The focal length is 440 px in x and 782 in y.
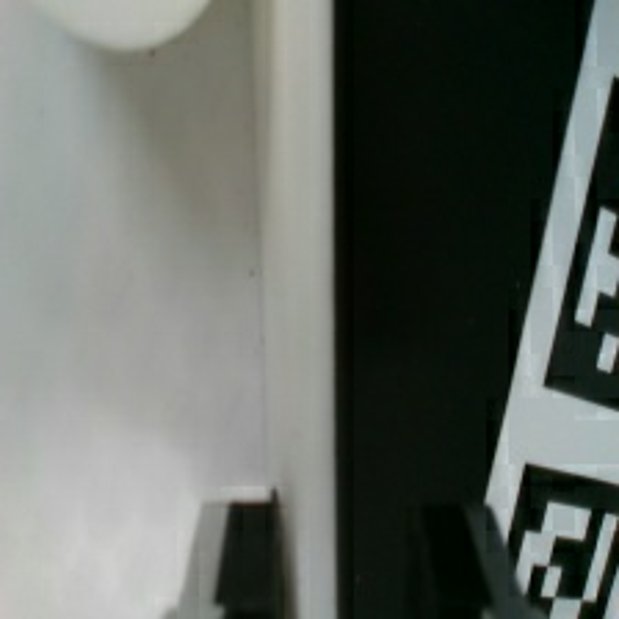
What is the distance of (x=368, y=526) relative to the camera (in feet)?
0.367

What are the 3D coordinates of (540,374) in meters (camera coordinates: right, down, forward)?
(0.062, 0.011, 0.120)

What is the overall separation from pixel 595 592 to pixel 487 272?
0.276 feet

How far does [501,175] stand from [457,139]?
0.54 inches

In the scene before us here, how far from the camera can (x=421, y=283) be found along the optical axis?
0.104 metres

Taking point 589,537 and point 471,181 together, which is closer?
point 471,181

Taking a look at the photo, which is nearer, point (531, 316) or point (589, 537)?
point (531, 316)

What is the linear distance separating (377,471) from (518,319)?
0.043 m

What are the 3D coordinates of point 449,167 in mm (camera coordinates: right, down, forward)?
(31, -18, 101)

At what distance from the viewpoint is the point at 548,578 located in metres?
0.136

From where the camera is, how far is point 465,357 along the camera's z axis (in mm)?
112

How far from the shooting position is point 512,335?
0.115 meters

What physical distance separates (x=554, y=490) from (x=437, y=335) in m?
0.053

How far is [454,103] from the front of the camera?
0.323 ft

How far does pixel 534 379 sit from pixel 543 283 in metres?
0.016

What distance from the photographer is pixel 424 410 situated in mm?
111

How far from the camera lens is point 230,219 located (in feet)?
0.345

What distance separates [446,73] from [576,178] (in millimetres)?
42

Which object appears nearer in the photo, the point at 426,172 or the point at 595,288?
the point at 426,172

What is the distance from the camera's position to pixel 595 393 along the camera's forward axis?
0.128m

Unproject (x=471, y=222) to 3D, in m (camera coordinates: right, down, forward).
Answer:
(0.038, -0.011, 0.105)
